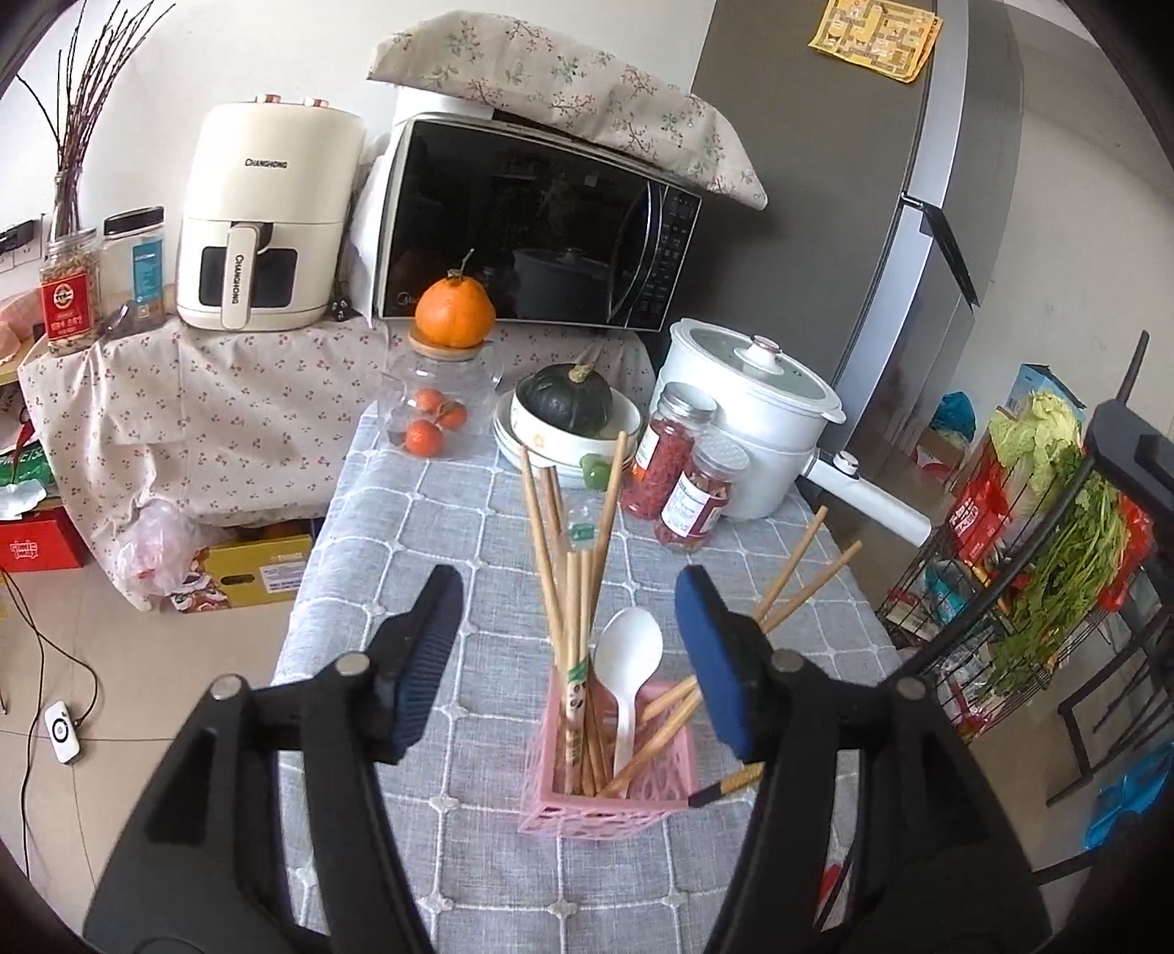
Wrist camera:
Mirror the photo across its vertical centre line. From the long handle seen at (242, 233), which way is the orange seen at (425, 439) now, right or left? Format: JSON

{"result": "left"}

Moving your eyes upward from the bottom of the picture, which do you hit first: the long handle seen at (242, 233) or the dark squash seen at (569, 398)? Format: JSON

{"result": "the dark squash"}

If you kept only the pixel columns with index below width / 2, would the long handle seen at (242, 233) still be visible? Format: JSON

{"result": "yes"}

